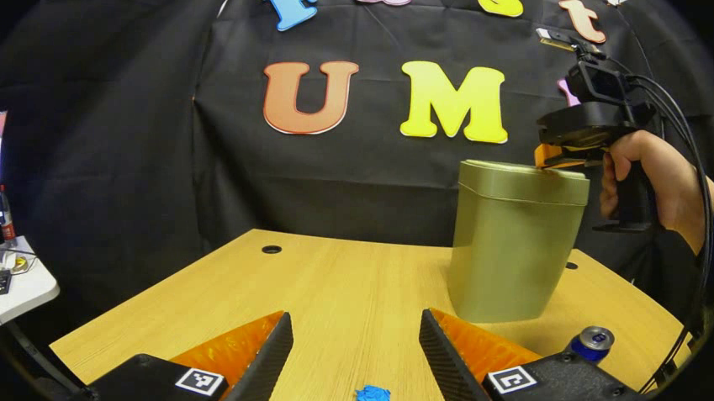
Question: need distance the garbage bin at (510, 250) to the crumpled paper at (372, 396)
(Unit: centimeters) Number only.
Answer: 27.7

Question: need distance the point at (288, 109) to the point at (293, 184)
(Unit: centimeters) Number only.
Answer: 25.9

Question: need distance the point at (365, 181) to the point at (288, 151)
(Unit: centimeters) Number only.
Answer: 24.7

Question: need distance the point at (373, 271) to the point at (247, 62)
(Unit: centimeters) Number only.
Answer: 82.1

